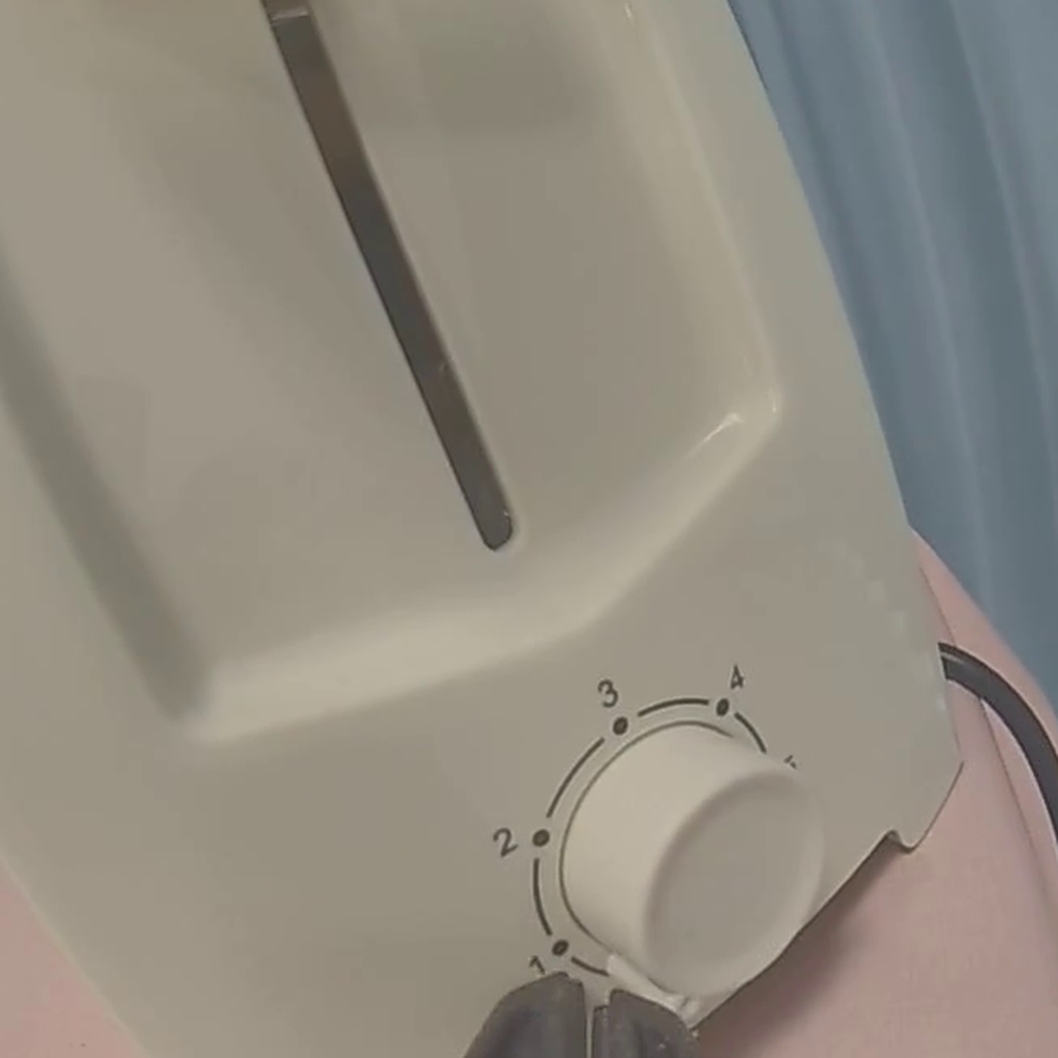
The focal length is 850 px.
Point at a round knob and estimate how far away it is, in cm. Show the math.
Position in the image: (689, 847)
Edges: (620, 956), (767, 758)
Size in the image = √((767 − 620)² + (956 − 758)²) = 247 px
Real size ≈ 2.6 cm
Depth = focal length × real size ÷ size in the image = 850 × 2.6 ÷ 247 = 8.9 cm
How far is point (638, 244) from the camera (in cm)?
9.4
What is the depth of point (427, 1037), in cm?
8.4
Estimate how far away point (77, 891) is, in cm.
6.9
